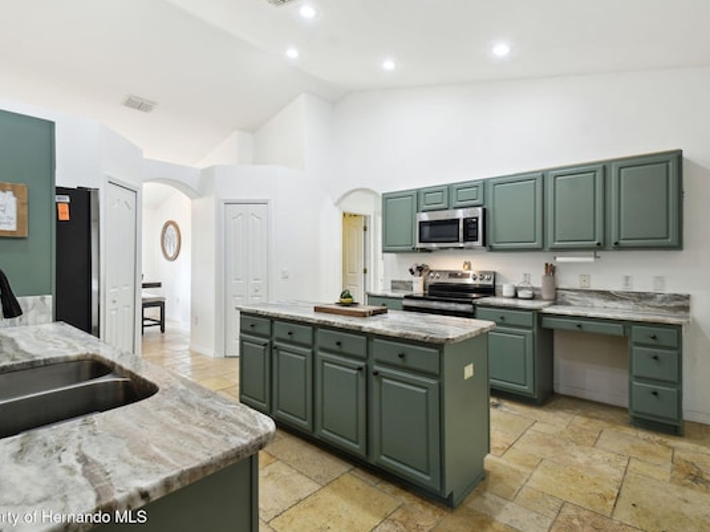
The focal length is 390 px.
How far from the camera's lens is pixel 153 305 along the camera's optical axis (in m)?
6.58

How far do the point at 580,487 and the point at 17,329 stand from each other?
10.7ft

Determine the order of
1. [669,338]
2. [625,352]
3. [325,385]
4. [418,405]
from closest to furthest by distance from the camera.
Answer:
[418,405] < [325,385] < [669,338] < [625,352]

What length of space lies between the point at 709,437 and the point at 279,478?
3.15 meters

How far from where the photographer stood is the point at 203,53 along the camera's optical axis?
4.34 meters

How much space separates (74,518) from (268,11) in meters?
3.80

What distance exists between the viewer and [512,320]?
3.61 metres

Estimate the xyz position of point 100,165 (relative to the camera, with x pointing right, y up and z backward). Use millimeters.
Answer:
(-2414, 955, -3516)

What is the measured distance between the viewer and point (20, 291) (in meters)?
2.12

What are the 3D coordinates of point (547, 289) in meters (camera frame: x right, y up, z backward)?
(1.84, -0.23, -3.90)

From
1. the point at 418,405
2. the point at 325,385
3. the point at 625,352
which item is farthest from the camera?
the point at 625,352

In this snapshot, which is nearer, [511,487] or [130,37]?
[511,487]

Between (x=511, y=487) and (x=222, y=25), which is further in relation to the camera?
(x=222, y=25)

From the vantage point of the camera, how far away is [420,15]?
10.0ft

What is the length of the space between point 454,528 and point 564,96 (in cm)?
379

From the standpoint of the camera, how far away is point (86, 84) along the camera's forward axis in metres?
4.36

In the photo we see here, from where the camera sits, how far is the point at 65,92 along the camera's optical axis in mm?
4435

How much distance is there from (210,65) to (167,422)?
4.74 meters

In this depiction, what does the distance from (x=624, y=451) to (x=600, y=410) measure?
795 mm

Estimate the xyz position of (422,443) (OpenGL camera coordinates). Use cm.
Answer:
(35, -94, -211)

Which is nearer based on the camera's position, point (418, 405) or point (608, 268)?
point (418, 405)

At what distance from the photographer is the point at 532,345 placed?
3518 mm

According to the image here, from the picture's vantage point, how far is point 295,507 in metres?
2.09
